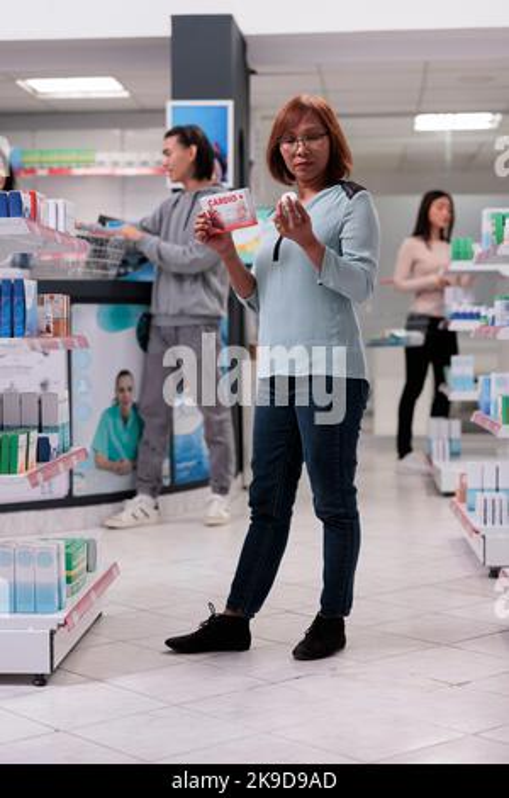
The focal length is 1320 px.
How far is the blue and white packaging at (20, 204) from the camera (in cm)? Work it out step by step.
Endpoints: (19, 190), (19, 218)
Physical size ≈ 7.4 cm
Size in the image = 218 - 190 = 28 px
Distance = focal length * physical size / size in the image = 1320 * 7.4 / 28 = 348.9 cm
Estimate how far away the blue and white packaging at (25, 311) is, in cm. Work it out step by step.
Endpoints: (25, 278), (25, 336)
Physical size ≈ 16.0 cm
Size in the image = 336 - 278 = 58 px
Distance = focal length * physical size / size in the image = 1320 * 16.0 / 58 = 364.1 cm
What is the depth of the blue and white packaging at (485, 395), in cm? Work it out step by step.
Endpoints: (484, 374), (484, 414)
Physical size ≈ 17.3 cm
Size in the image = 414 - 374 = 40 px
Distance = focal length * physical size / size in the image = 1320 * 17.3 / 40 = 570.9 cm
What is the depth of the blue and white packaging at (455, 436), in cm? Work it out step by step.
Endpoints: (455, 418), (455, 457)
Physical size ≈ 24.0 cm
Size in the image = 457 - 418 = 39 px
Distance = focal length * physical size / size in the image = 1320 * 24.0 / 39 = 812.3 cm
